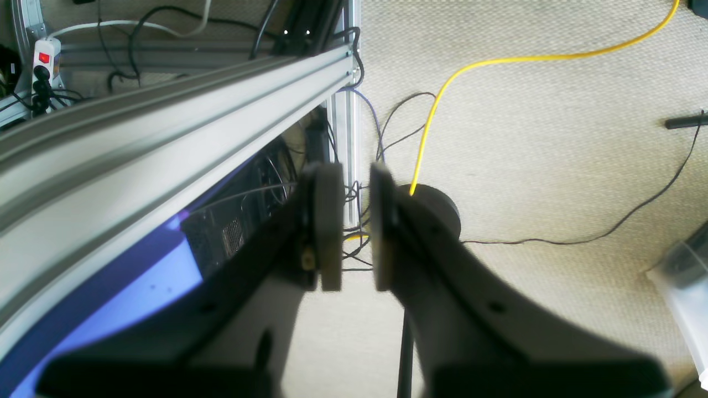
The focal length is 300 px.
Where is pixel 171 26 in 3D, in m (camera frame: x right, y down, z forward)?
(-0.366, -0.345, 0.598)

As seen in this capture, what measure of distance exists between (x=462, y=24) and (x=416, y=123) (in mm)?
186

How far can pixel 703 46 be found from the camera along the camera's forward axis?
1.512 ft

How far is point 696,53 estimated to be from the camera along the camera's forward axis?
46.7 centimetres

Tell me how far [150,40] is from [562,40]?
776mm

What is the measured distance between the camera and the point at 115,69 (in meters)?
0.645

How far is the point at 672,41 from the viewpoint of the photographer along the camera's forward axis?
46.7 cm

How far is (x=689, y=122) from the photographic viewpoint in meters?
0.514

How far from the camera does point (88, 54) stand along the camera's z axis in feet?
2.117

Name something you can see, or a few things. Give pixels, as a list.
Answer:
- aluminium rail [165,121]
- yellow cable [498,61]

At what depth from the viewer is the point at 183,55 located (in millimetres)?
592

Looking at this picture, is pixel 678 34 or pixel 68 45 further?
pixel 68 45

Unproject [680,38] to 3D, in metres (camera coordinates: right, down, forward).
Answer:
(0.509, -0.252, 0.463)

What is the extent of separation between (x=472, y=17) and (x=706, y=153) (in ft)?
1.592

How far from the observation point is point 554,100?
21.31 inches

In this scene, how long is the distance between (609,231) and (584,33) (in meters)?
0.405
